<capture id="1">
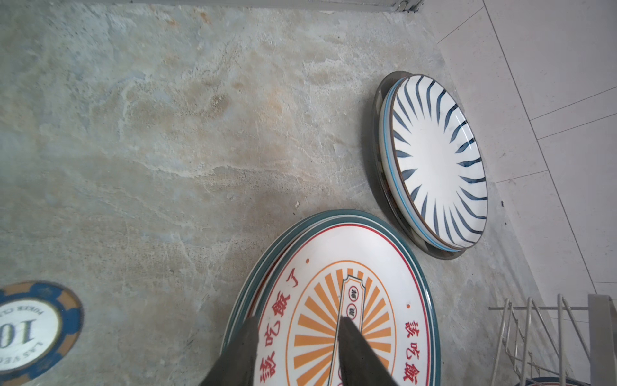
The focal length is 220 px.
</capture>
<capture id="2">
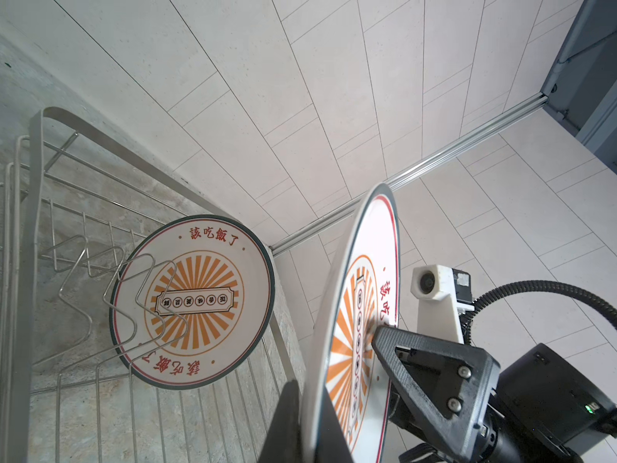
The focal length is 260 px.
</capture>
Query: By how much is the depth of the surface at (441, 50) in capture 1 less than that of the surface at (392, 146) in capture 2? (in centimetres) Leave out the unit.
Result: 32.4
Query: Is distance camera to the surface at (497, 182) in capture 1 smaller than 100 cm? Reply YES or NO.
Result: YES.
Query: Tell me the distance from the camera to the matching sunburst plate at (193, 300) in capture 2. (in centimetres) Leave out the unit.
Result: 27.4
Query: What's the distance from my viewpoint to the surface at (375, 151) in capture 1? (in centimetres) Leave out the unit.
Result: 20.9
